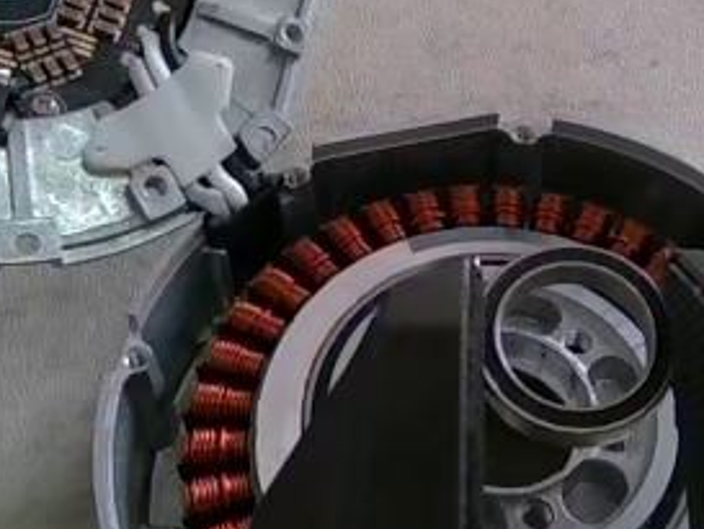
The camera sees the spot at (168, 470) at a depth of 12.6 cm.
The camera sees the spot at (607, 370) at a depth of 12.6 cm.
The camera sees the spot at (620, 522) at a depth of 11.2 cm.
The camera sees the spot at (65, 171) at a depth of 13.0 cm.
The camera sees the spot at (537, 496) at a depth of 11.4 cm.
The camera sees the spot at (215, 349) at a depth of 13.2 cm.
